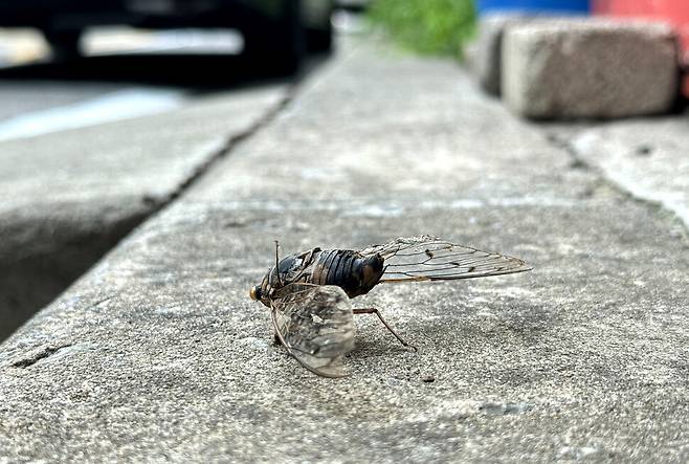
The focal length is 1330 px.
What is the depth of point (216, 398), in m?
0.674
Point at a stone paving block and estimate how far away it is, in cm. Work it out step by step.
Location: (590, 69)
Edge pixels: (504, 69), (678, 67)
Span in pixels = sqrt((678 - 504)**2 + (69 - 67)**2) = 174 px
Real span ~ 19.0 cm
Depth = focal length * real span / span in pixels = 1330 * 19.0 / 174 = 145.2 cm
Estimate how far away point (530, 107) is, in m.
1.496
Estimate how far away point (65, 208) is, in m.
1.081
